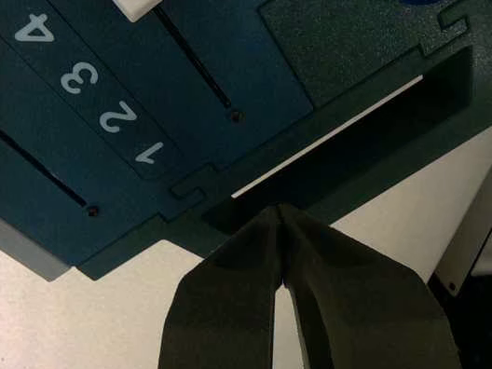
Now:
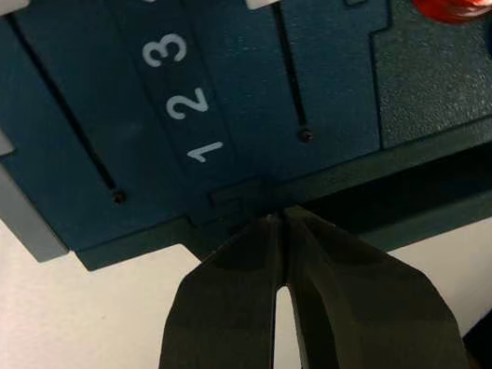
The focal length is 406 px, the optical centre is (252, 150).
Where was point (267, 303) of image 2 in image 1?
on the gripper
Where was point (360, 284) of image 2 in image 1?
on the gripper
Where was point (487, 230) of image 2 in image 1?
[367, 219]
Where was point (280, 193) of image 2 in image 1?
moved
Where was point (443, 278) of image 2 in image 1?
hidden
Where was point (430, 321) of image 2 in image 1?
on the gripper
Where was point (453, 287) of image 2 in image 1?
hidden
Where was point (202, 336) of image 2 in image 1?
on the gripper
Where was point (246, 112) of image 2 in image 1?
moved
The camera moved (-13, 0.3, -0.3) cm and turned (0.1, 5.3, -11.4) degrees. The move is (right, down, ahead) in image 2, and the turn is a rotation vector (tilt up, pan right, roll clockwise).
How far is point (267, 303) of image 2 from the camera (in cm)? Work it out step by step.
Same point in image 1: it moves with the camera, so can't triangulate
Depth by eye ~ 7.5 cm
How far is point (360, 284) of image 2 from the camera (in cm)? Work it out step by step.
Same point in image 1: it moves with the camera, so can't triangulate
Depth by eye ~ 8.0 cm
